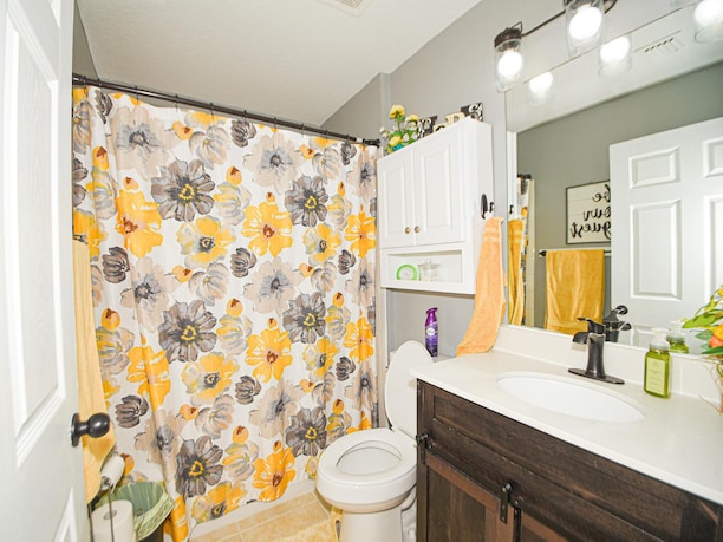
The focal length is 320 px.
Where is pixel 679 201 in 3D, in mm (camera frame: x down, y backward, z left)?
(-207, -933, -944)

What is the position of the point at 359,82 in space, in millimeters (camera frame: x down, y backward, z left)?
(-1261, -2109, 13)

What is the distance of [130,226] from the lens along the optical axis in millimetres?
1446

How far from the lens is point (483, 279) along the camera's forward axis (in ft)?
4.39

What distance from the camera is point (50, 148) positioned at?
635 millimetres

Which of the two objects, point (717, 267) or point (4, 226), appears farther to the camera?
point (717, 267)

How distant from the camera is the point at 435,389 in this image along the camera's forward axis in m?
1.14

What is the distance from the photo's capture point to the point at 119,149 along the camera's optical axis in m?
1.43

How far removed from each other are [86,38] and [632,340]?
2815 mm

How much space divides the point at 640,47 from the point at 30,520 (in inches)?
72.2

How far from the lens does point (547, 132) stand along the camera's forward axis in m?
1.26

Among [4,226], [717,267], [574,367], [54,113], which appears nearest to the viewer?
[4,226]

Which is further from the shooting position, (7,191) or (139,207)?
(139,207)

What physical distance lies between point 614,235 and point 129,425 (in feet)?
7.05

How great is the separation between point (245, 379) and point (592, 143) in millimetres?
1876

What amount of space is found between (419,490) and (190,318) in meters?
1.28

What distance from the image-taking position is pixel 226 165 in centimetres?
164

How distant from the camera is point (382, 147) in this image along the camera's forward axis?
2.06 meters

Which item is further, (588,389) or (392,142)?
(392,142)

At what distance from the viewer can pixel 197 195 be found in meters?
1.59

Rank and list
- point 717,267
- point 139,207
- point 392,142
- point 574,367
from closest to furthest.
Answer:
point 717,267 < point 574,367 < point 139,207 < point 392,142

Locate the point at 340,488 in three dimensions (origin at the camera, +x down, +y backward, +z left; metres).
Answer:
(0.88, -1.28, 0.08)

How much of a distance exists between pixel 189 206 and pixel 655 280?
1899mm
